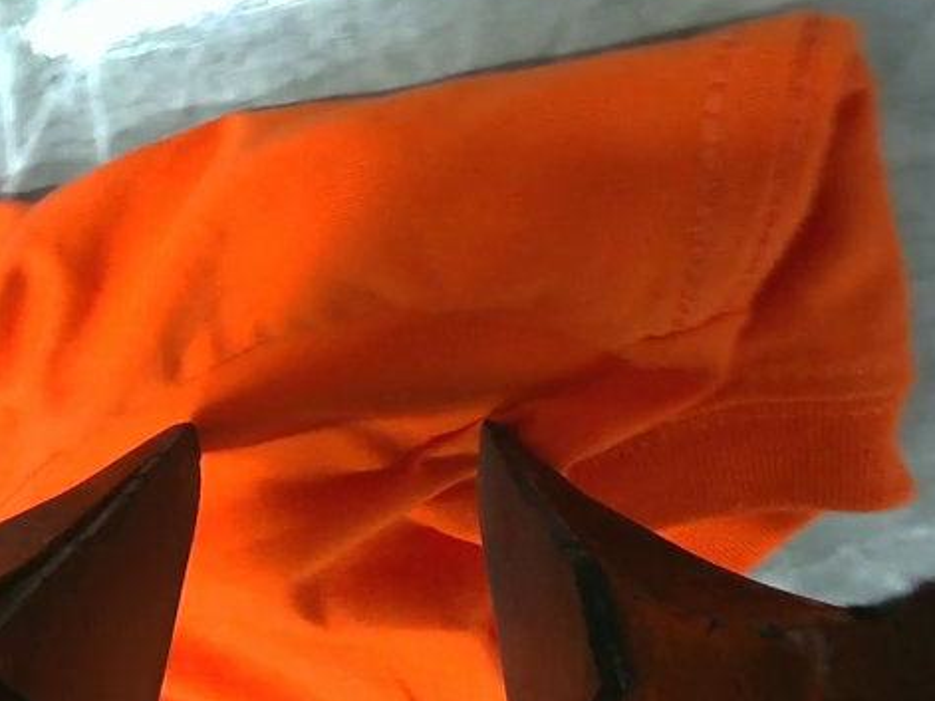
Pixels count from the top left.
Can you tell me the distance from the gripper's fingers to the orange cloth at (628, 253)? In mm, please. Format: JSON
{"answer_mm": 64}

